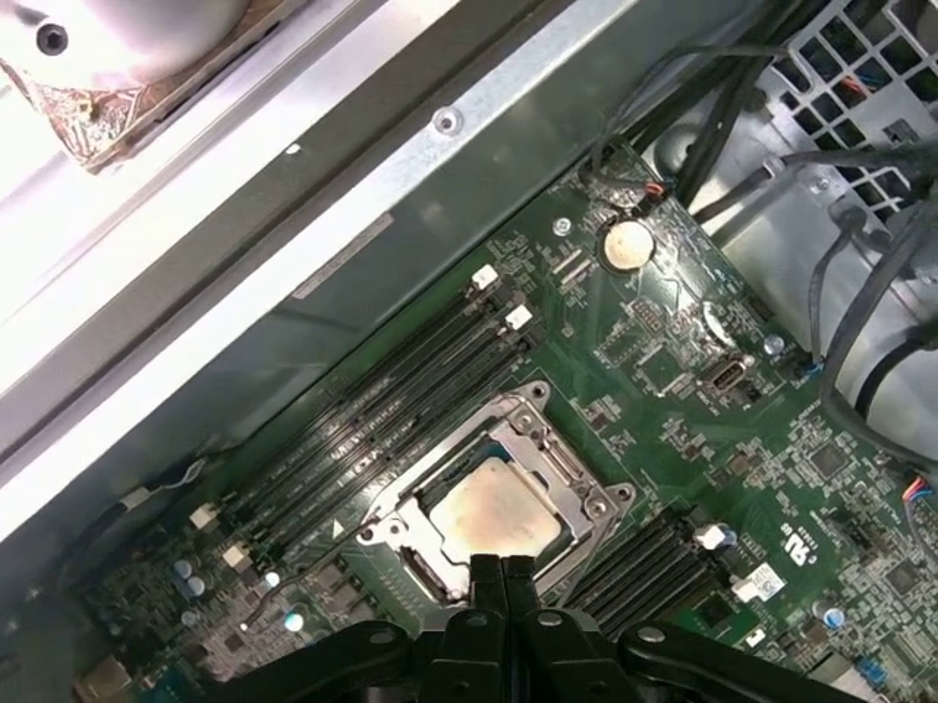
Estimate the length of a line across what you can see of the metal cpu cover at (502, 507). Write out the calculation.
True size ≈ 8.3 cm
Edges: (418, 579), (572, 450)
Size in pixels = √((572 − 418)² + (579 − 450)²) = 201 px
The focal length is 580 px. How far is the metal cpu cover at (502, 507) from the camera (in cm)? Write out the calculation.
Distance = focal length × true size / size in pixels = 580 × 8.3 / 201 = 24.0 cm
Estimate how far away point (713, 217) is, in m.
0.26
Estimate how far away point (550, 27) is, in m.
0.10
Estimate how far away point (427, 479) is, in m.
0.24
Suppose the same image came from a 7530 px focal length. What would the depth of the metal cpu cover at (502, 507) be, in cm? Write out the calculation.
Distance = focal length × true size / size in pixels = 7530 × 8.3 / 201 = 310.9 cm
